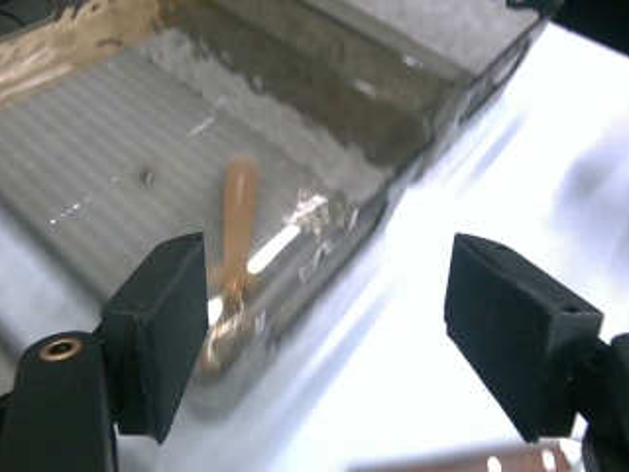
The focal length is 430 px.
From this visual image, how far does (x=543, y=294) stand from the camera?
75mm

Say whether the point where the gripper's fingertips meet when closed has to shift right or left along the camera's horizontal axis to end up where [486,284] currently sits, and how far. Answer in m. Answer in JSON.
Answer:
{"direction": "right", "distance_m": 0.031}

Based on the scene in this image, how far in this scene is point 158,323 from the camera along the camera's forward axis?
6.9cm

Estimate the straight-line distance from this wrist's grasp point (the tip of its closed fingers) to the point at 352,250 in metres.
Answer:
0.128

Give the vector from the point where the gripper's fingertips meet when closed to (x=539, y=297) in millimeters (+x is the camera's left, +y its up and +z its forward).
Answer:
(-35, -3, -40)

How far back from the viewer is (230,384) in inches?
6.76

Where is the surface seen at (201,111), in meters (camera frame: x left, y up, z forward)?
(0.077, 0.085, 0.286)

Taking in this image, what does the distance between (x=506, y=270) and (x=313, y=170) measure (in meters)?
0.199

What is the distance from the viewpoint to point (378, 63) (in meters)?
0.230

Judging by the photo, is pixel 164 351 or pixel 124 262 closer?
pixel 164 351

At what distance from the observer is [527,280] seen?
0.080 metres

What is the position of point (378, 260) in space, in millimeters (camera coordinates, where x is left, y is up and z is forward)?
(-36, -14, 249)

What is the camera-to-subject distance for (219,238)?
237 millimetres

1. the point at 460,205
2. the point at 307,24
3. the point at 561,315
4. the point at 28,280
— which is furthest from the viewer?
the point at 460,205

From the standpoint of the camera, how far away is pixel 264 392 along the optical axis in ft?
0.656

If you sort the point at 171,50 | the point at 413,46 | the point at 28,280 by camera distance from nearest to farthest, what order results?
the point at 28,280
the point at 171,50
the point at 413,46

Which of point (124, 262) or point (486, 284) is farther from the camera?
point (124, 262)

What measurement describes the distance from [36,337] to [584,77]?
449 mm

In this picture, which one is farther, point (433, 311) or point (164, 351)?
point (433, 311)

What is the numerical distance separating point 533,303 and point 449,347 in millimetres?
165

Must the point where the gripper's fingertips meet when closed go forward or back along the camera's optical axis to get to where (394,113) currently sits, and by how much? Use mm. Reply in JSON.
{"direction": "forward", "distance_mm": 95}

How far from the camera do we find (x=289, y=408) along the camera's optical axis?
198 millimetres

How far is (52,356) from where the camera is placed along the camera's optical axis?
62mm

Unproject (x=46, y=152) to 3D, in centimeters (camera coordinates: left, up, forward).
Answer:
(16.4, 5.1, 25.0)

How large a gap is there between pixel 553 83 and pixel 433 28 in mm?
112

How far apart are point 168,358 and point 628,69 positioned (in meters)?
0.476

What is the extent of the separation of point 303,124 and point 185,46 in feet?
0.333
